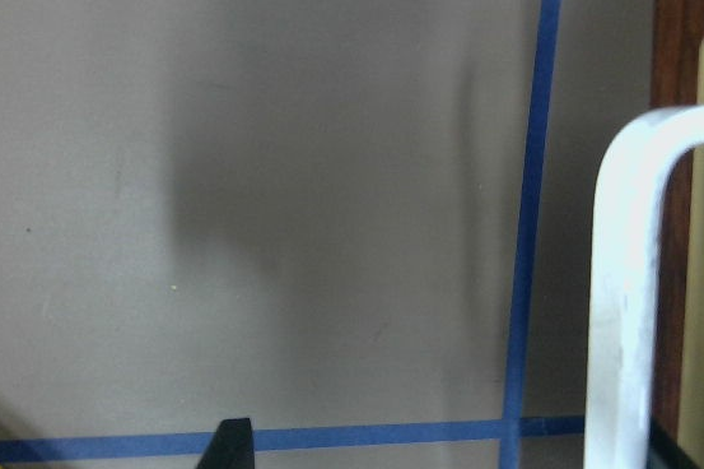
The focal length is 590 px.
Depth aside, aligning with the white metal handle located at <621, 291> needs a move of 2in to the right and 2in up.
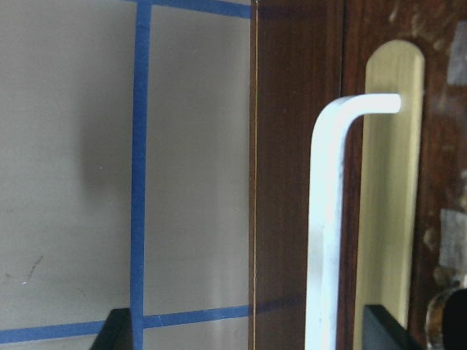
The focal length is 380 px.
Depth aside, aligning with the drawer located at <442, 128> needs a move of 3in to the right and 3in up.
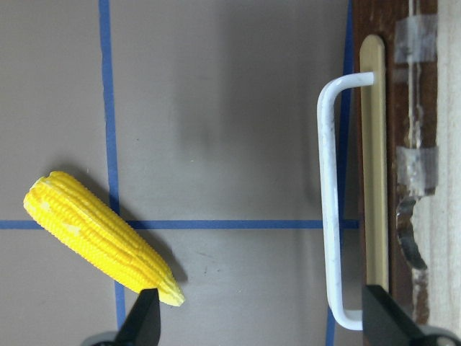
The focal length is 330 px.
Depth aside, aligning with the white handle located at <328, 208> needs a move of 2in to the right and 1in up.
